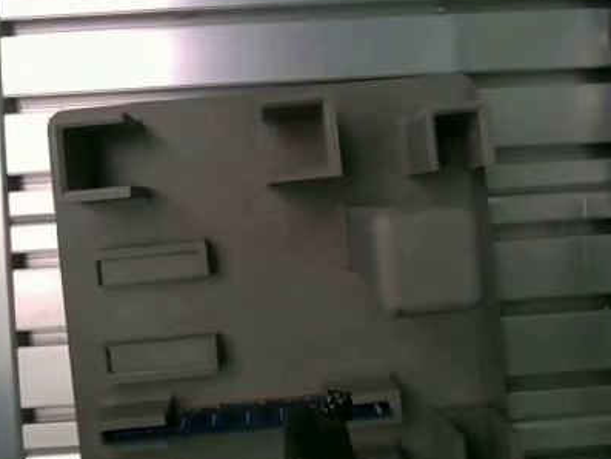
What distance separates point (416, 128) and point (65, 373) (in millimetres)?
214

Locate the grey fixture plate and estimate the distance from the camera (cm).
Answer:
(248, 310), 30.7 cm

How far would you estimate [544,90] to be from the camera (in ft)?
1.045

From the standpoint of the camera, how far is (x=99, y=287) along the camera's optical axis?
300mm

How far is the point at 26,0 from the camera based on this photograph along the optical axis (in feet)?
0.982

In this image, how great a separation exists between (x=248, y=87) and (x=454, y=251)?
17.4 cm

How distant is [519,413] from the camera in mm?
328

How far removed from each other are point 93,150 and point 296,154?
0.328 ft

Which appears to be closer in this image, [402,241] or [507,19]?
[402,241]

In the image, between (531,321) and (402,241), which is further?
(531,321)

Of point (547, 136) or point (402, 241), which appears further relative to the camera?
point (547, 136)

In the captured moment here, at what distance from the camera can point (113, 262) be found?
11.53 inches

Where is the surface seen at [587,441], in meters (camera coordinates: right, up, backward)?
(0.148, -0.111, -0.331)

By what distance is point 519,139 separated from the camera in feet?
1.048

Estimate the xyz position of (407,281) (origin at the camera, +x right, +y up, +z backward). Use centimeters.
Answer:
(2.8, -1.4, -17.1)

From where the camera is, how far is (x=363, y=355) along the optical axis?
0.314 metres

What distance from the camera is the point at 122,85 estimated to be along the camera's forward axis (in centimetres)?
30.5

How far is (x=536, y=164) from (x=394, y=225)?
0.181 m
